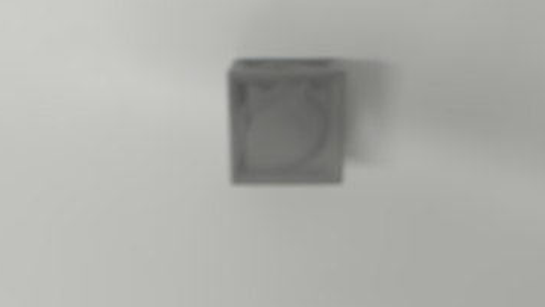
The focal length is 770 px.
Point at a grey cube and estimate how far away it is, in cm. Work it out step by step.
Location: (286, 101)
Edges: (231, 121), (343, 121)
Size in the image = 343 - 231 = 112 px
Actual size ~ 5.2 cm
Depth = focal length * actual size / size in the image = 770 * 5.2 / 112 = 35.8 cm
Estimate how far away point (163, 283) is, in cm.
43.4
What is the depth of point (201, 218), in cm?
42.3
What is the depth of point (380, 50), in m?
0.396
